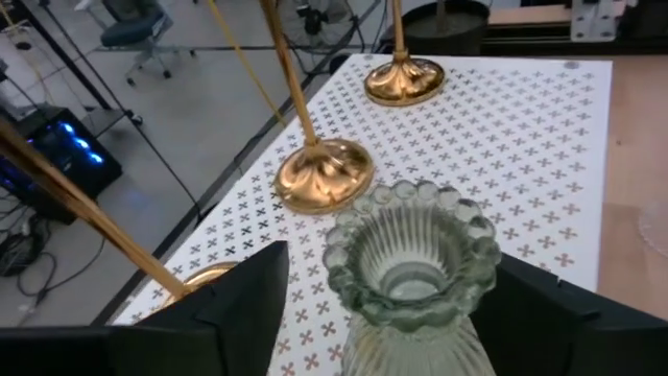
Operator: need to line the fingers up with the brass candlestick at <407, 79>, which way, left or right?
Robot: right
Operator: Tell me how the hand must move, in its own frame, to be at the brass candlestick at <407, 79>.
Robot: right: 1.8 in, up: 1.9 in and forward: 7.2 in
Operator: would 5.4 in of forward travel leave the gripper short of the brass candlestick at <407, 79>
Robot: yes
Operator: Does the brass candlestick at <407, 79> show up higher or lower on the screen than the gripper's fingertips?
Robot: higher
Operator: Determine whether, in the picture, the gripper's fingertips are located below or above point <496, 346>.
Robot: above
